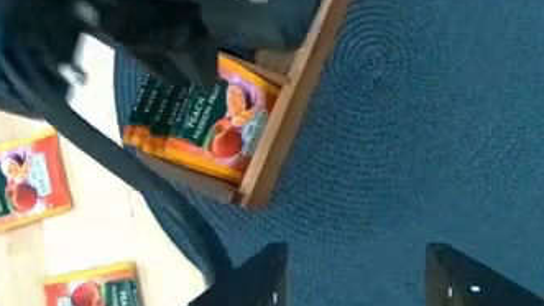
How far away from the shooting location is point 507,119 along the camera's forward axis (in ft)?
1.136

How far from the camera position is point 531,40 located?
1.140 ft

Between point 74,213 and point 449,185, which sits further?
point 74,213

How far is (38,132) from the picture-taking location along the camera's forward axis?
1.381 ft

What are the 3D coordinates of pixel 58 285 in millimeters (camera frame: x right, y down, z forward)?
(-160, 100, 402)

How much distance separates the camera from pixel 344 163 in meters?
0.367

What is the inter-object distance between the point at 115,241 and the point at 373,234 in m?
0.190

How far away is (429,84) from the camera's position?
360mm

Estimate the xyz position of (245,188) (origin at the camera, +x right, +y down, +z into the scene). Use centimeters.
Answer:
(-1.6, 2.2, 33.4)

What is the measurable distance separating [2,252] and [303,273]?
0.236m

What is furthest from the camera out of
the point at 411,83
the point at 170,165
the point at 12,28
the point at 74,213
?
the point at 74,213

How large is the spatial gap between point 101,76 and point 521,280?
0.335 meters

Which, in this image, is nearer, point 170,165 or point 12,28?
point 12,28

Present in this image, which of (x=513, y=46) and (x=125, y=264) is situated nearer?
(x=513, y=46)

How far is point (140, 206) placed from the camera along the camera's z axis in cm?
39.7

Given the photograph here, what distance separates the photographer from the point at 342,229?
0.362 metres

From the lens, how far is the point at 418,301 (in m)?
0.347

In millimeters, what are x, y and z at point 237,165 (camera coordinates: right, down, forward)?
(-21, 8, 339)

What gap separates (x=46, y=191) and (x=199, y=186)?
154mm

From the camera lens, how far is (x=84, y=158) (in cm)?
41.2

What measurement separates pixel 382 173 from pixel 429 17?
4.41 inches

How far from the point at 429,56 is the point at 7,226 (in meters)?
0.339

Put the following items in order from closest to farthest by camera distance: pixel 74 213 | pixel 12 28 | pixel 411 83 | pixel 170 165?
pixel 12 28 < pixel 170 165 < pixel 411 83 < pixel 74 213
